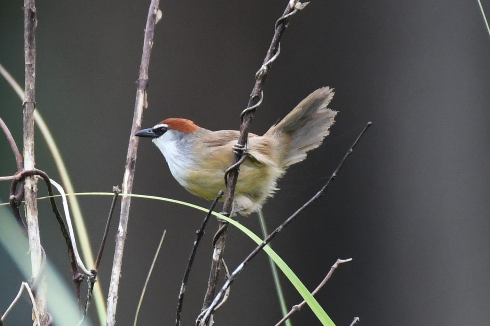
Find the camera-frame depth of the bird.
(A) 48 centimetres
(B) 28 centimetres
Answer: A
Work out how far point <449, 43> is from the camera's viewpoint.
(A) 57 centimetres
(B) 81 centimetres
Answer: A
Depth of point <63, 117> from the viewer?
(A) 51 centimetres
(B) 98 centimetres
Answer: A
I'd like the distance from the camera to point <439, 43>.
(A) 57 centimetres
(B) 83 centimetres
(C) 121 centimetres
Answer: A
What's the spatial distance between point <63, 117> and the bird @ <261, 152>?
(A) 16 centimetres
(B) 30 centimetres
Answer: A
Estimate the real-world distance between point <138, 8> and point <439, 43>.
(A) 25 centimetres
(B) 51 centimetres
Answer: A
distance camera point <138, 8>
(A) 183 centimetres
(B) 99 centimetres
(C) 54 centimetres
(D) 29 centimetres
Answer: C
